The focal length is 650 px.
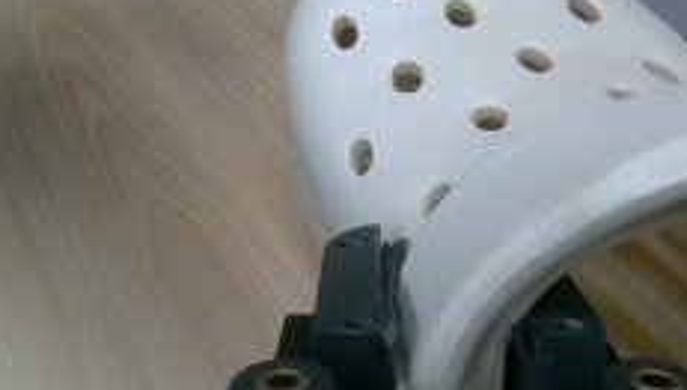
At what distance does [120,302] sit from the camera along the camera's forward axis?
9.16 inches

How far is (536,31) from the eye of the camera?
121 mm

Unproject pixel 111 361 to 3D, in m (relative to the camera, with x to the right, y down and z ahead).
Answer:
(-0.079, 0.057, 0.220)

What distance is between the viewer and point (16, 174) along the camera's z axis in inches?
11.36

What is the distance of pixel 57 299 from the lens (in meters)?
0.24

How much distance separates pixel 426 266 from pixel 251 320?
0.454ft

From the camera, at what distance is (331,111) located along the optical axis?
4.92 inches

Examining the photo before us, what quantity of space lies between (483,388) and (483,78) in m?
0.05

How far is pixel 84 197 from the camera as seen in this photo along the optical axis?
26.6cm

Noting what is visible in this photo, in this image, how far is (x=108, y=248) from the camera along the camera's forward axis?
0.25 meters

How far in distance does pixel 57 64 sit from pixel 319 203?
244 mm

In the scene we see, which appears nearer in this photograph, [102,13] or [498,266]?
[498,266]

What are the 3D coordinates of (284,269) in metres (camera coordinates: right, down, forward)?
(-0.020, 0.025, 0.216)

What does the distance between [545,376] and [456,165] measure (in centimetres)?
3.4

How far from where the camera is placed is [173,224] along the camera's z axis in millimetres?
243

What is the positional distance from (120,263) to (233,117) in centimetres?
7.1

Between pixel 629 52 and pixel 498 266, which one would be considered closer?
pixel 498 266

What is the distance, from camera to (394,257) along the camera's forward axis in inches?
3.51

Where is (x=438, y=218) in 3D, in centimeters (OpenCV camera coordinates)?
(1.3, 0.3, 8.6)

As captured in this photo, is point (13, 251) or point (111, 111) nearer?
point (13, 251)

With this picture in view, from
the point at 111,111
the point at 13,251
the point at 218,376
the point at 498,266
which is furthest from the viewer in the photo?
the point at 111,111

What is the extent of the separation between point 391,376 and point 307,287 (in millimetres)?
134

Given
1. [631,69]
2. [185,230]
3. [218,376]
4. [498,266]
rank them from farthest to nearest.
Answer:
[185,230] > [218,376] > [631,69] > [498,266]
